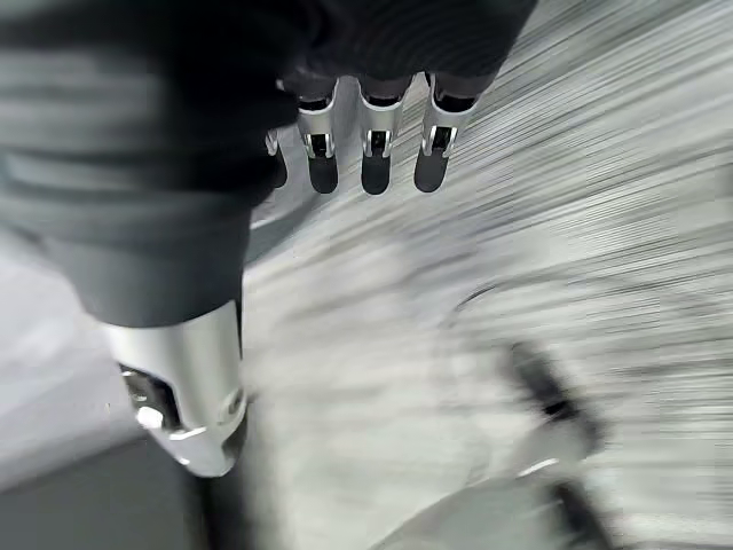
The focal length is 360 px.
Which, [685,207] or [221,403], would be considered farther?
[685,207]

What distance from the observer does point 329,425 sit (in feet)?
2.840

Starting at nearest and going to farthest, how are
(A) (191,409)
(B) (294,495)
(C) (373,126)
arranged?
(A) (191,409) < (C) (373,126) < (B) (294,495)

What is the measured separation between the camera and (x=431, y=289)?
68.5 cm

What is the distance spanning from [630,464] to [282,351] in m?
0.728

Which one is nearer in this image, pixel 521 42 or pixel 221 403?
pixel 221 403

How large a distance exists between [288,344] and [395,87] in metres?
0.842

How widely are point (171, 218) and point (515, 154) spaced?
0.644m

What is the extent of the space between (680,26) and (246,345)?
104.8cm

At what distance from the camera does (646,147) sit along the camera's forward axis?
0.485 m

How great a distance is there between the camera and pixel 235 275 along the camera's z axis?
60 mm

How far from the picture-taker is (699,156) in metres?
0.454

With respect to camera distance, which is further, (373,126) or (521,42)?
(521,42)

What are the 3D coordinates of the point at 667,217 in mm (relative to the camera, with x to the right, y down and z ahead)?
(421, -98, 478)

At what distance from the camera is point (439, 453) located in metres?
0.698

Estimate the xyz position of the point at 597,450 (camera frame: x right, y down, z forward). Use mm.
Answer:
(371, 239, 541)

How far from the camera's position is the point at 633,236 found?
501 mm

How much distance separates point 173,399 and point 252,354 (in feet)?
3.267

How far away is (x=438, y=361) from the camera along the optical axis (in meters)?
0.687

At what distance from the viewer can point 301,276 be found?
2.937ft

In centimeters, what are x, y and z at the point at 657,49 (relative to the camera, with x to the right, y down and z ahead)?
(40.7, -31.8, 46.9)

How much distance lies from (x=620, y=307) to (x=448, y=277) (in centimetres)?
25.6

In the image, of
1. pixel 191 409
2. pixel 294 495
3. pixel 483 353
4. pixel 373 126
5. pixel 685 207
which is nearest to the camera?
pixel 191 409
